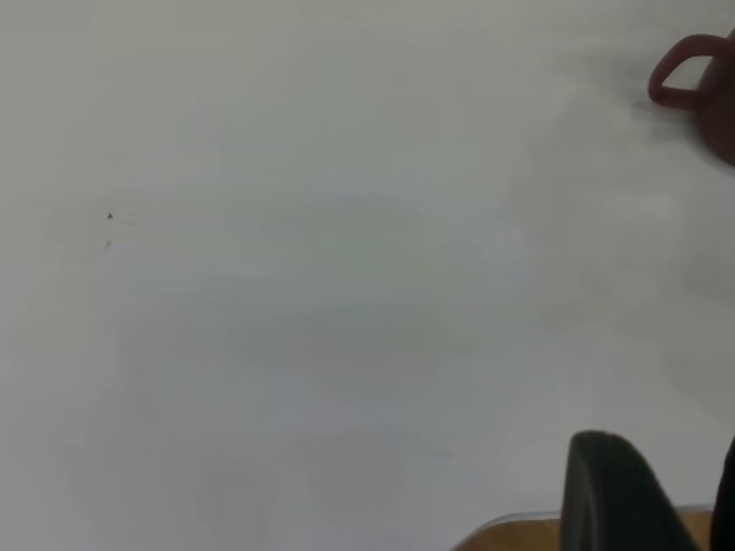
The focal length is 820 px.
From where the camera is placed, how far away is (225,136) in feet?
1.894

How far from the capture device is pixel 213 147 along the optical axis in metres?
0.573

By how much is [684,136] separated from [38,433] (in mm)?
460

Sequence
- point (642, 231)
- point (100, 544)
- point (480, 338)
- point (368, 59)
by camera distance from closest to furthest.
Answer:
point (100, 544) < point (480, 338) < point (642, 231) < point (368, 59)

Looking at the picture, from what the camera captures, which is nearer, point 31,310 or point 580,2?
point 31,310

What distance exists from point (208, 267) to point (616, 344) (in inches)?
10.25

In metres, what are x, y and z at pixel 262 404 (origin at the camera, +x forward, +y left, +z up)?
(0.490, 0.063, -0.077)

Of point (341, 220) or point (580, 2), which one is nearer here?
point (341, 220)

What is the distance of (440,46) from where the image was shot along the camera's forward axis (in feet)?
2.013

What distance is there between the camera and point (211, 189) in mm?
558

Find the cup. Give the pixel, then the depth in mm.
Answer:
(728, 90), 535 mm

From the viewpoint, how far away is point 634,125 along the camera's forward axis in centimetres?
58.1

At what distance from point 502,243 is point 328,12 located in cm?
22.9

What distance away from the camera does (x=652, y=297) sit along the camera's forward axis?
522mm

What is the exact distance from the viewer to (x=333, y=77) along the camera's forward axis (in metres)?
0.600

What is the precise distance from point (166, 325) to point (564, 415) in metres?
0.248

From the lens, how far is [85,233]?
0.542 metres

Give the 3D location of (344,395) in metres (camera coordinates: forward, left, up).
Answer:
(0.492, 0.014, -0.072)
